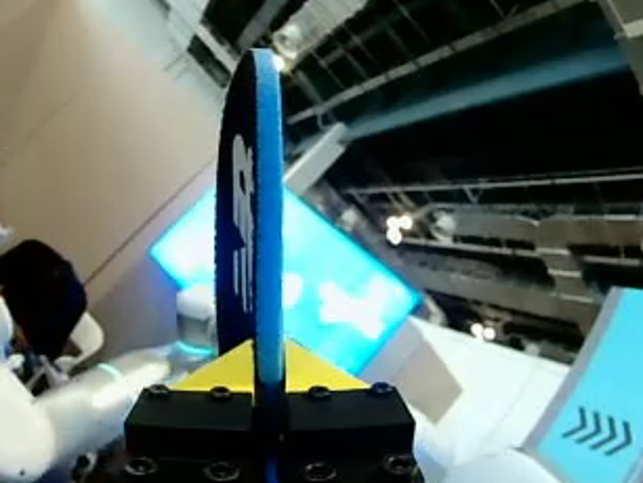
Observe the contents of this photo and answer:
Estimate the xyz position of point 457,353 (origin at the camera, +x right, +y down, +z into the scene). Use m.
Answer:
(1.111, 0.938, 3.457)

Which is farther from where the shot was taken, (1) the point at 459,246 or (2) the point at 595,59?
(1) the point at 459,246

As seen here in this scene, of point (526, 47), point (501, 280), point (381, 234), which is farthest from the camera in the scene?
point (381, 234)

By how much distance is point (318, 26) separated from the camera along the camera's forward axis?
7205 millimetres

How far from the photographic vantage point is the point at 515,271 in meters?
8.88

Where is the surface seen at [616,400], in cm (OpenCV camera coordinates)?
(147.2, 84.2, 176.0)

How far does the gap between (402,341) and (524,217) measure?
20.714 ft

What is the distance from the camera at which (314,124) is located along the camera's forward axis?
9.80 m

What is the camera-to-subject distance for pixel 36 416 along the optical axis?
0.31 m

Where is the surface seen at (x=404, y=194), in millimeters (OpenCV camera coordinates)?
(1811, -993, 9532)

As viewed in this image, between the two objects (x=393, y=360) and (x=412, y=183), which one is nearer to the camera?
(x=393, y=360)

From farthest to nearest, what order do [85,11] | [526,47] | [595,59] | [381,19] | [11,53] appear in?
1. [381,19]
2. [526,47]
3. [595,59]
4. [85,11]
5. [11,53]

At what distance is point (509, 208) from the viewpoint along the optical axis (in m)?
8.01

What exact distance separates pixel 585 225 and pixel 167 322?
7178 millimetres

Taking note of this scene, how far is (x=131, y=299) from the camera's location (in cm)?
197.7

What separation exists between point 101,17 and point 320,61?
6.92 metres

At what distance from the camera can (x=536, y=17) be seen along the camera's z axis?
16.872 ft

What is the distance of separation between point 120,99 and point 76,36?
49.3 cm

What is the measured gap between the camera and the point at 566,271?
301.14 inches

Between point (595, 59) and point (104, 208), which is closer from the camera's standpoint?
point (104, 208)

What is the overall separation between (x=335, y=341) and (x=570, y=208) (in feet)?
22.22

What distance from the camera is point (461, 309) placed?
10030 mm

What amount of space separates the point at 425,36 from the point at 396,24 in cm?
56.2
